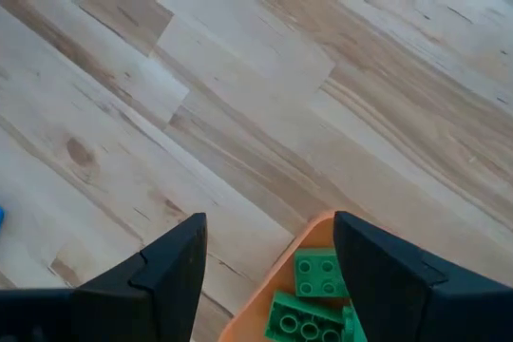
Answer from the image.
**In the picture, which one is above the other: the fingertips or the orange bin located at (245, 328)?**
The fingertips

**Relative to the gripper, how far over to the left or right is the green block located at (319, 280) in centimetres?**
4.5 centimeters to the right

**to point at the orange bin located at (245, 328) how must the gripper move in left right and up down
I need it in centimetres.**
1.0 centimeters to the left / 16.1 centimeters down

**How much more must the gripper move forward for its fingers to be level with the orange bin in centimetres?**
Roughly 10.3 centimeters

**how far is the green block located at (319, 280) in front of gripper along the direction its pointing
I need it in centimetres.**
Roughly 9.0 centimeters

